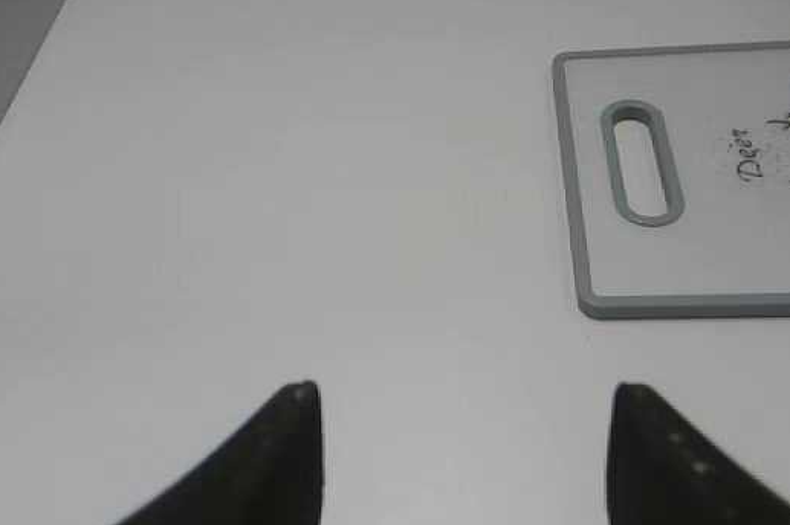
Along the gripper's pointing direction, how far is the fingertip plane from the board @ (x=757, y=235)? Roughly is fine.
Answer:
294 millimetres
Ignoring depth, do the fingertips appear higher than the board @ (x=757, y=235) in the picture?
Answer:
no
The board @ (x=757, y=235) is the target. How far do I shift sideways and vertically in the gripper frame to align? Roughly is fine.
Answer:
167 millimetres right / 72 millimetres down
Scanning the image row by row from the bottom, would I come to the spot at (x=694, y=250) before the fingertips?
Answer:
no
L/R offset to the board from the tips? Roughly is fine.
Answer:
167 millimetres right
